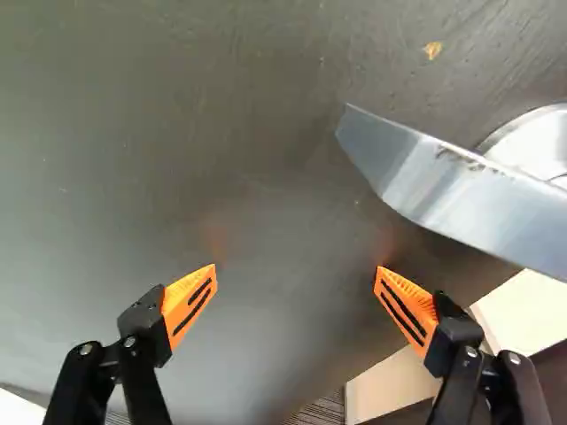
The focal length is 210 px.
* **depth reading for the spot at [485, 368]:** 95 mm
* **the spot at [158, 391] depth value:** 84 mm
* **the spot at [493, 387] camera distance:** 94 mm
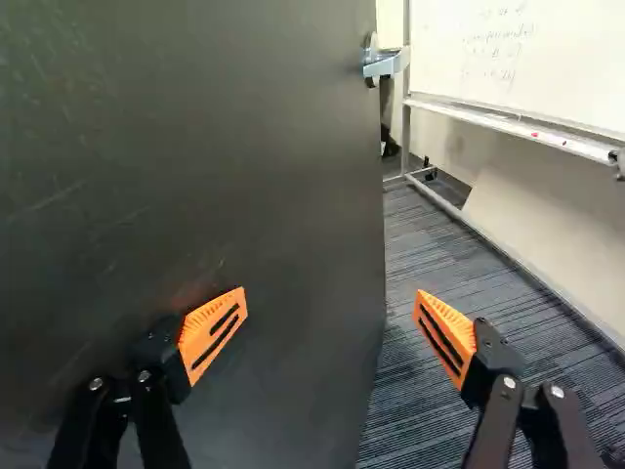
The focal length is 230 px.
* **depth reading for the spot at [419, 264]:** 1353 mm
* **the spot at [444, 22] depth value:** 1117 mm
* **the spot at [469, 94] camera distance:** 1098 mm
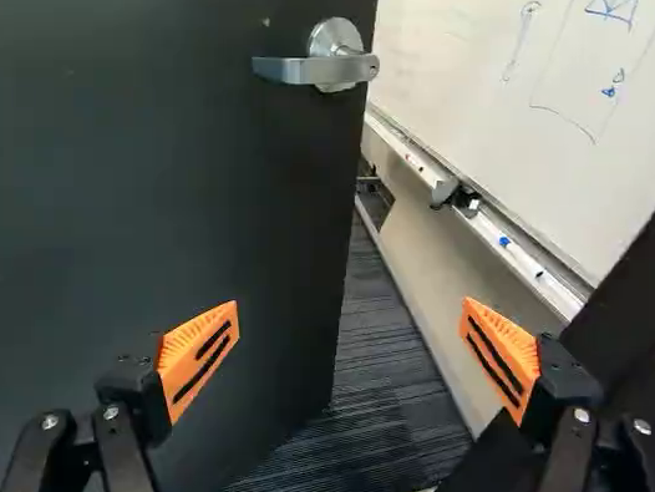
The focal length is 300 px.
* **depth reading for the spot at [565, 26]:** 493 mm
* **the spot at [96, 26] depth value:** 239 mm
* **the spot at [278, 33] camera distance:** 320 mm
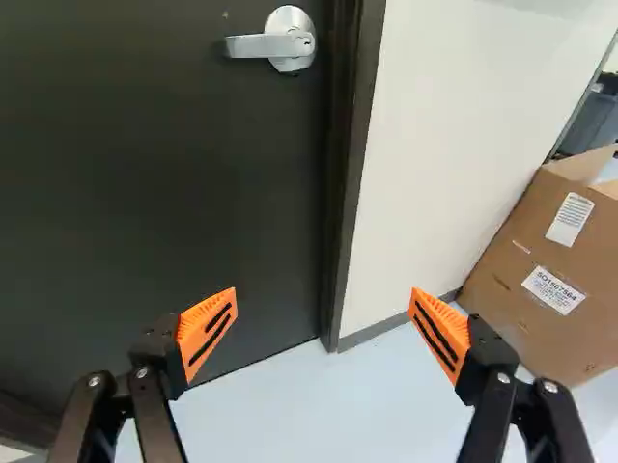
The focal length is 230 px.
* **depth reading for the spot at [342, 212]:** 534 mm
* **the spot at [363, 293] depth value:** 799 mm
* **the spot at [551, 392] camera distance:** 94 mm
